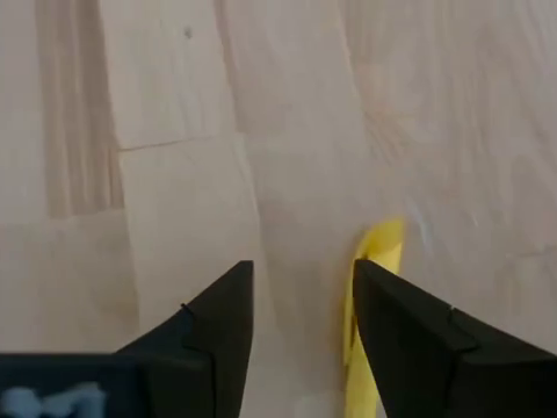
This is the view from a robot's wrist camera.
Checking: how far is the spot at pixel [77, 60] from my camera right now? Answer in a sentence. In this image, the depth of the spot at pixel [77, 60] is roughly 14 centimetres.
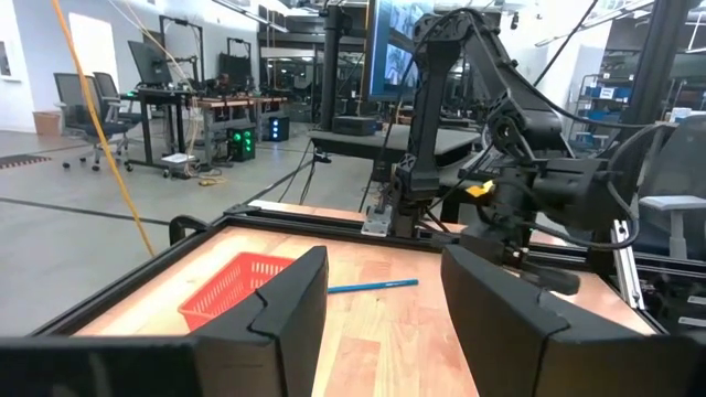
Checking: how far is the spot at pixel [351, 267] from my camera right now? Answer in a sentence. In this image, the depth of the spot at pixel [351, 267] is roughly 61 centimetres.
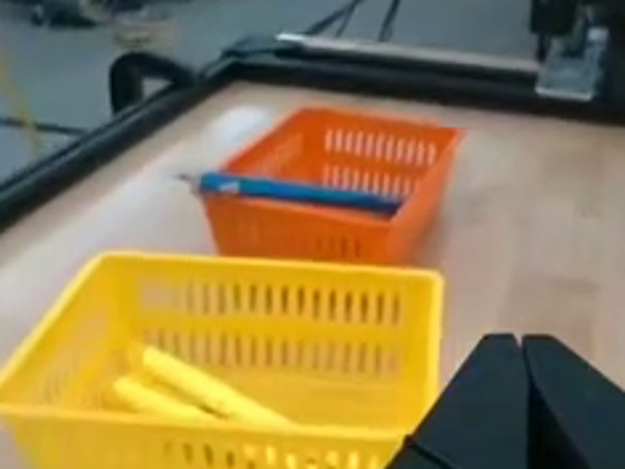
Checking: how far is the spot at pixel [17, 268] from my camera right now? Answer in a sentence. In this image, the depth of the spot at pixel [17, 268] is roughly 51 centimetres.
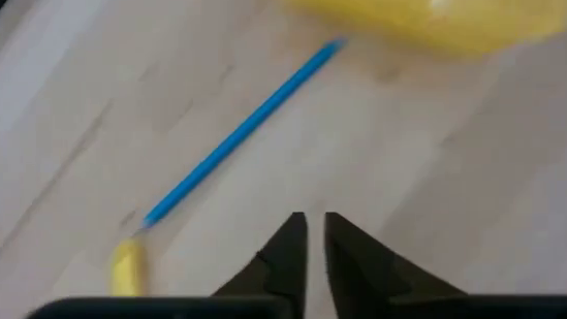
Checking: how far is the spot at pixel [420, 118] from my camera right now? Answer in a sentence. In this image, the depth of the spot at pixel [420, 118] is roughly 20 centimetres.
